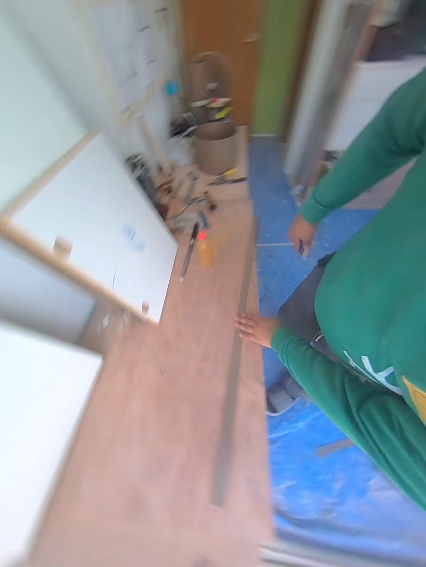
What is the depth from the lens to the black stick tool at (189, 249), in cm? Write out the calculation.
Edges: (197, 222), (181, 282)
True size parallel to the image plane ~ 28.1 cm
Size in the image = sqrt((197 - 181)**2 + (282 - 222)**2) = 62 px
Focal length ~ 190 px
Distance = focal length * true size / size in the image = 190 * 28.1 / 62 = 86.1 cm
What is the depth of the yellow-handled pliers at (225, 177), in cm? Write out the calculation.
Edges: (208, 183), (247, 179)
True size parallel to the image plane ~ 24.1 cm
Size in the image = sqrt((247 - 208)**2 + (183 - 179)**2) = 39 px
Distance = focal length * true size / size in the image = 190 * 24.1 / 39 = 117.4 cm
